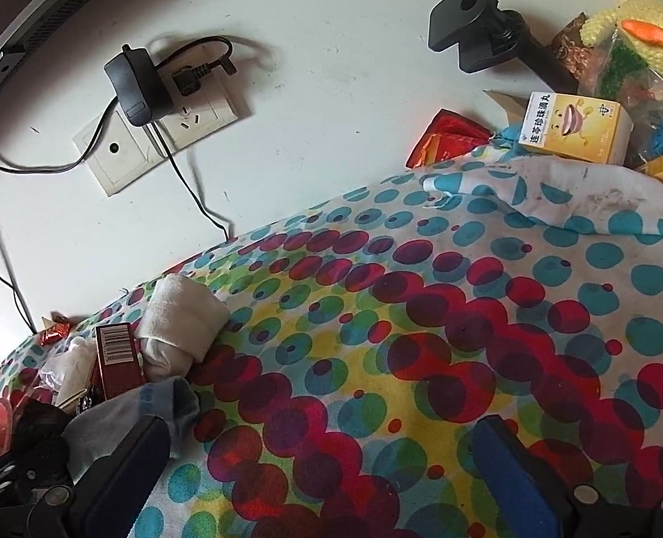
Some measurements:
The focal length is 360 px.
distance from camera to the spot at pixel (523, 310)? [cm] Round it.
16 cm
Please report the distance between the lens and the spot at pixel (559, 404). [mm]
118 mm
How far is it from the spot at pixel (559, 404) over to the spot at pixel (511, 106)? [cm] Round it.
30 cm
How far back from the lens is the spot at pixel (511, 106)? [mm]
306 mm
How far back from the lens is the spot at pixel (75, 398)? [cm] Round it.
19 cm
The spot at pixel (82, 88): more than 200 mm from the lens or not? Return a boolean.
true
